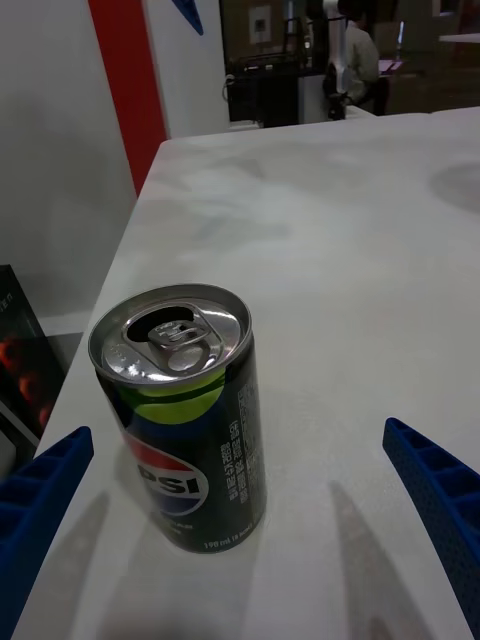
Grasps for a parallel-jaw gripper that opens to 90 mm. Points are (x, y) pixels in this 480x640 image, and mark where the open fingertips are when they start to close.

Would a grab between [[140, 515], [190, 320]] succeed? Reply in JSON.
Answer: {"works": true}

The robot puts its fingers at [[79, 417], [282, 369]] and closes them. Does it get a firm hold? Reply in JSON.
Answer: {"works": true}

